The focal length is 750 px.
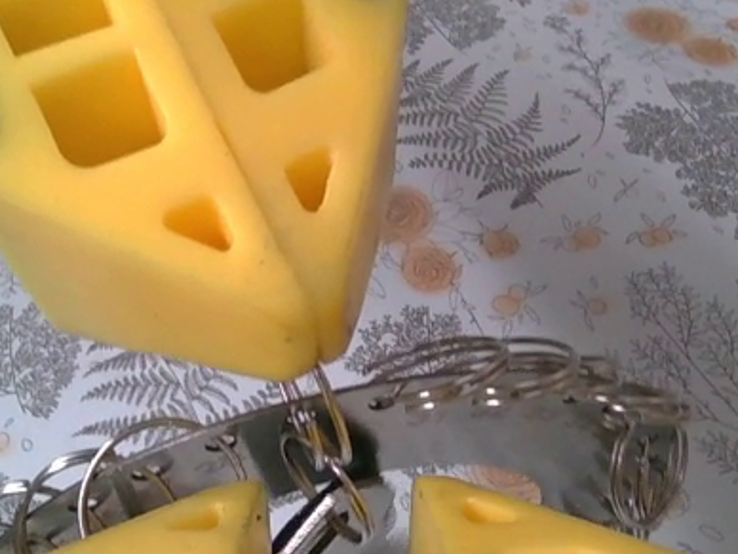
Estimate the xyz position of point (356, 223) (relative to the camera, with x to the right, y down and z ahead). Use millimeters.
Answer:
(-1, -5, 72)

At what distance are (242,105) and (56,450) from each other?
0.302 m

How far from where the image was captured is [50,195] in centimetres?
6.6

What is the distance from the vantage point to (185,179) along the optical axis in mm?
68

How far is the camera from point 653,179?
0.409m

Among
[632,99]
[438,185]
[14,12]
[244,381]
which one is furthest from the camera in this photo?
[632,99]

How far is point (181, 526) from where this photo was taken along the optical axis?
3.10 inches

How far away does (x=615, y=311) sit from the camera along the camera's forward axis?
359 millimetres

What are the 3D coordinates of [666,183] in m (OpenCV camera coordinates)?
(0.161, -0.051, 0.406)

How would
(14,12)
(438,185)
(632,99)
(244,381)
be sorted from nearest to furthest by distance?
(14,12) → (244,381) → (438,185) → (632,99)

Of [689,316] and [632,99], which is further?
[632,99]

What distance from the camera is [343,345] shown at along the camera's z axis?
0.249ft

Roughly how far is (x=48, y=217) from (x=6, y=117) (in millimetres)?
11

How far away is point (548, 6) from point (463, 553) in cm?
50.6

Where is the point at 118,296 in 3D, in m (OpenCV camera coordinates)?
(-0.025, 0.002, 0.073)

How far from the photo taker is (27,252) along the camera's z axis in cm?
7.2

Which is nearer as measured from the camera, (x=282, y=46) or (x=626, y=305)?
(x=282, y=46)

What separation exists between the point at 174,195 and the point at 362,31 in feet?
0.087

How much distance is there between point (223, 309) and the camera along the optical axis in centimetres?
6.9

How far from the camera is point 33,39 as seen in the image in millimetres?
73

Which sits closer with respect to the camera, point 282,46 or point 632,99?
point 282,46
